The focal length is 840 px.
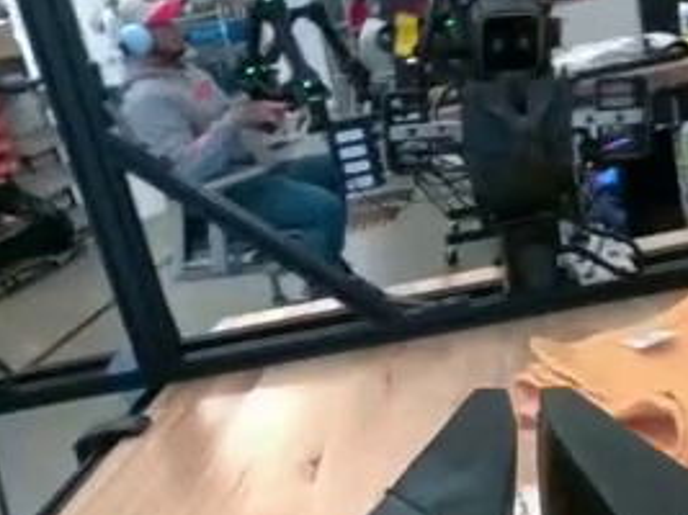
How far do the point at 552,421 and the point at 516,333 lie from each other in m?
0.653

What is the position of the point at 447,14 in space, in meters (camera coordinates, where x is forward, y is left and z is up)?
(0.612, -0.077, 0.177)

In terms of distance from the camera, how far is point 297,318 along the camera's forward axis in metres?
0.867

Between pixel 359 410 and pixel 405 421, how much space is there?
5.1 cm

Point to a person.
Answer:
[179,91]

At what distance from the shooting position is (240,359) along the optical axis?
816 mm

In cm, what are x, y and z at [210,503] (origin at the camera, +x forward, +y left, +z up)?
(55.9, 8.7, -16.3)

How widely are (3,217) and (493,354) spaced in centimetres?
68.0

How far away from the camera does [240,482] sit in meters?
0.578

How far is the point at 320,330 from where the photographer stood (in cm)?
81.8

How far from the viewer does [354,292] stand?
32.45 inches

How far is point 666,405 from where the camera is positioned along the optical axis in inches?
14.05

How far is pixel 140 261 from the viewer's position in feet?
2.707

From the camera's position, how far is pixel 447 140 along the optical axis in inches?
23.99
